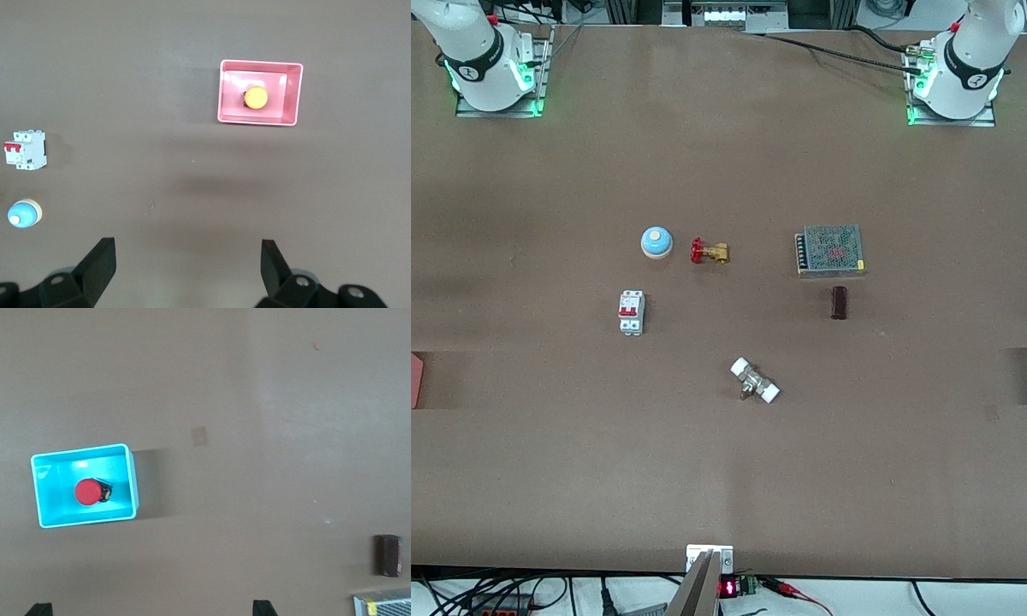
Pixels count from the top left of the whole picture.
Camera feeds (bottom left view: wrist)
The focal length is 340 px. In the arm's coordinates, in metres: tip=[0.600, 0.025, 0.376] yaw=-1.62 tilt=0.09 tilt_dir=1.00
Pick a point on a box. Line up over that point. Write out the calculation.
Box: pixel (49, 499)
Where the gripper would land: (189, 509)
Offset right in the picture ~ -0.216 m
Offset up in the picture ~ 0.022 m
Picture right, in the arm's axes = (cos(yaw), sin(yaw)) = (cos(-1.62), sin(-1.62)) = (-0.049, -0.999)
Picture up, in the arm's axes = (-sin(yaw), cos(yaw)) = (0.999, -0.049)
Move = offset right * picture right + offset up * picture up = -0.216 * (-0.049, -0.999) + 0.022 * (0.999, -0.049) = (0.033, 0.215) m
New position = tip + move = (0.600, 0.025) + (0.033, 0.215) = (0.633, 0.240) m
Distance to move = sqrt(0.033**2 + 0.215**2) = 0.218 m
Lined up already (within 0.02 m)? 0.218 >= 0.02, so no
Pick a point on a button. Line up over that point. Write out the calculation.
Button: pixel (87, 492)
Where the gripper would land: (189, 509)
Offset right in the picture ~ -0.138 m
Offset up in the picture ~ 0.036 m
Picture right, in the arm's axes = (cos(yaw), sin(yaw)) = (cos(-1.62), sin(-1.62)) = (-0.049, -0.999)
Picture up, in the arm's axes = (-sin(yaw), cos(yaw)) = (0.999, -0.049)
Move = offset right * picture right + offset up * picture up = -0.138 * (-0.049, -0.999) + 0.036 * (0.999, -0.049) = (0.043, 0.136) m
New position = tip + move = (0.600, 0.025) + (0.043, 0.136) = (0.643, 0.161) m
Distance to move = sqrt(0.043**2 + 0.136**2) = 0.143 m
Lined up already (within 0.02 m)? 0.143 >= 0.02, so no
